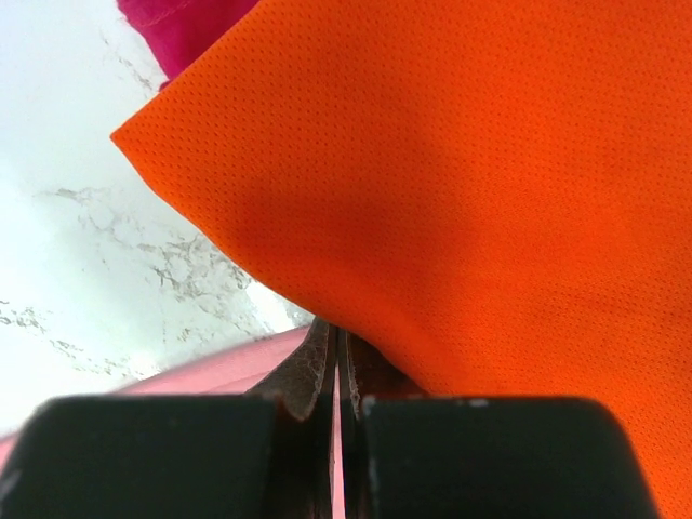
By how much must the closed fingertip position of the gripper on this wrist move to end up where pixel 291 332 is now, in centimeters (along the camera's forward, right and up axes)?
(0.8, -1.8, -0.6)

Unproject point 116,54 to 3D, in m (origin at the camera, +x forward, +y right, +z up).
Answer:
(0.137, -0.075, 0.068)

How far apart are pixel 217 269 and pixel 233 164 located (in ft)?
0.258

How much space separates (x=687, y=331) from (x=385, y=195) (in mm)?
79

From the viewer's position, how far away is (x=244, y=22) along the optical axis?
0.248 feet

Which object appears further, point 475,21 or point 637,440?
point 637,440

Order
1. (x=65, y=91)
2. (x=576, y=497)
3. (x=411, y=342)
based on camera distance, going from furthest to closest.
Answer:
(x=65, y=91)
(x=411, y=342)
(x=576, y=497)

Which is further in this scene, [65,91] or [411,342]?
[65,91]

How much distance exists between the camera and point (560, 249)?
0.315 feet

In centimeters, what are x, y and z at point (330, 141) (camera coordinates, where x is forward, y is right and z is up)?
(8.3, -0.3, 2.4)

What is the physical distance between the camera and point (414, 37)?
7.9 centimetres

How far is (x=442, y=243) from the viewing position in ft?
0.309

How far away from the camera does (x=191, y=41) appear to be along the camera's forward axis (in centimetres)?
10.7

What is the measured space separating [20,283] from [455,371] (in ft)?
0.538

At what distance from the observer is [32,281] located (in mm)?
161

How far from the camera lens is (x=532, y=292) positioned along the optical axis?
0.100 metres

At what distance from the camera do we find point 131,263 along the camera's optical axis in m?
0.155

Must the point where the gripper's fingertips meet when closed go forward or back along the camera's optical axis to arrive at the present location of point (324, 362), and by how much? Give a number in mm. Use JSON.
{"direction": "back", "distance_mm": 53}

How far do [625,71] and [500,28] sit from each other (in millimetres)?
27

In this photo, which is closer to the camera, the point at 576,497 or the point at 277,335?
the point at 576,497

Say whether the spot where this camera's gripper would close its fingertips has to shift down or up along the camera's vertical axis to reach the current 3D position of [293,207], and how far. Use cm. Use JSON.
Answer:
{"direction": "up", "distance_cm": 3.2}

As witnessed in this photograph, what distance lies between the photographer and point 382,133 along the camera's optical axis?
0.276 ft

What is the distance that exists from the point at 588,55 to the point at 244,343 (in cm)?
13.6

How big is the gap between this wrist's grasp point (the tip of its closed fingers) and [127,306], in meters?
0.082

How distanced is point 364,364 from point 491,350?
3.4 centimetres

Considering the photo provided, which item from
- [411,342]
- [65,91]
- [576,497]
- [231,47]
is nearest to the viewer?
[576,497]

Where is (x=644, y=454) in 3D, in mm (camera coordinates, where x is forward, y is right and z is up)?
(108, 77, -50)
